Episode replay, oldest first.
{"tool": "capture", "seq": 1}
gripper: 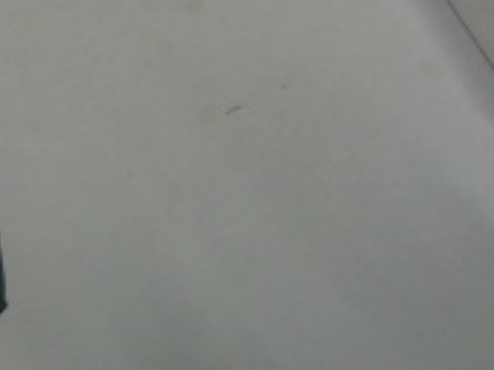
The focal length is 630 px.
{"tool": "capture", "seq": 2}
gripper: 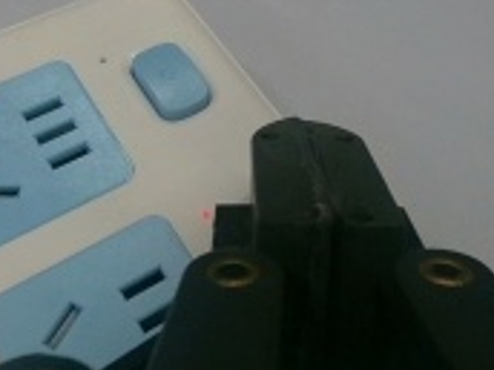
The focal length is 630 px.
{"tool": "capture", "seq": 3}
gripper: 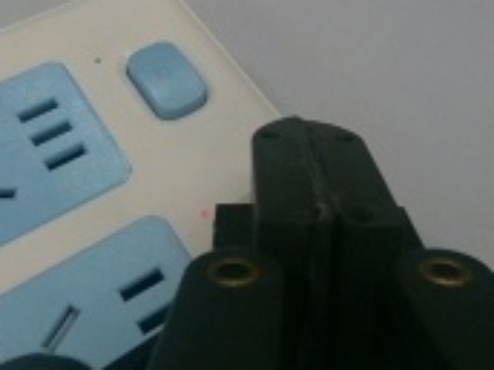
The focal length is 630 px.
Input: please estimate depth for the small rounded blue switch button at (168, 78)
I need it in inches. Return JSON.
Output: {"estimate_in": 5.0}
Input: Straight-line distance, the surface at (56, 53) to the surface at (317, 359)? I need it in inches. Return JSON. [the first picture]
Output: {"estimate_in": 5.3}
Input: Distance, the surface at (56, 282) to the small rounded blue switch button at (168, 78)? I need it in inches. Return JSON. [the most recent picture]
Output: {"estimate_in": 1.8}
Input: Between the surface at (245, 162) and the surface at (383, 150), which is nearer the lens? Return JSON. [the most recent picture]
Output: {"estimate": "surface at (245, 162)"}
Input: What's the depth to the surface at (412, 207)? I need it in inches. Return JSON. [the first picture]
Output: {"estimate_in": 7.4}
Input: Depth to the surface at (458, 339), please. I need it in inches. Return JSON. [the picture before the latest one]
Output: {"estimate_in": 2.4}
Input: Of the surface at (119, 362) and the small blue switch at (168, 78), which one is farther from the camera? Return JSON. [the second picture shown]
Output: {"estimate": "small blue switch at (168, 78)"}
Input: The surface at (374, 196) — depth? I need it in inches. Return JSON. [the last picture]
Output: {"estimate_in": 3.2}
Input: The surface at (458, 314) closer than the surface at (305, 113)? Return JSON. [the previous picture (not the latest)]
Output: {"estimate": true}
